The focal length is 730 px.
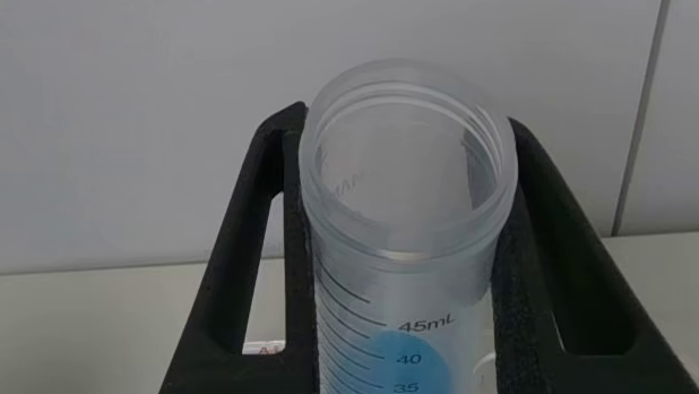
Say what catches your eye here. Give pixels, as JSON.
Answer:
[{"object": "graduated test tube", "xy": [404, 247]}]

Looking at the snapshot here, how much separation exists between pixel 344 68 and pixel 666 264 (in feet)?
0.58

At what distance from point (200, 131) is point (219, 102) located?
0.02 meters

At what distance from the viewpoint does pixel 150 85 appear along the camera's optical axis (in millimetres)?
289

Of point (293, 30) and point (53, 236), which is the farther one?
point (53, 236)

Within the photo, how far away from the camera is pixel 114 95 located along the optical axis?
0.29 metres

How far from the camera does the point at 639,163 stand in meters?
0.33

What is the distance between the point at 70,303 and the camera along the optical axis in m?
0.36

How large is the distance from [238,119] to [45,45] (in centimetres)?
8.0

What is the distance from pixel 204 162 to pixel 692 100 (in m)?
0.21

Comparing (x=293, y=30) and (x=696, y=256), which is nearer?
(x=293, y=30)

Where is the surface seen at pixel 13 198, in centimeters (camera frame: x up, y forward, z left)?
(-0.1, 33.3, 15.6)

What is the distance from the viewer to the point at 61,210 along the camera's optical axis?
0.34m

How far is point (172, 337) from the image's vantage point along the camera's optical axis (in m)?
0.34

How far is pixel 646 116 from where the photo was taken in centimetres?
31.0

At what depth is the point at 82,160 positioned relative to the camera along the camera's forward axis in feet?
1.04

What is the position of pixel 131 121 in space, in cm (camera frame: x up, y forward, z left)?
(3.2, 30.2, 9.1)
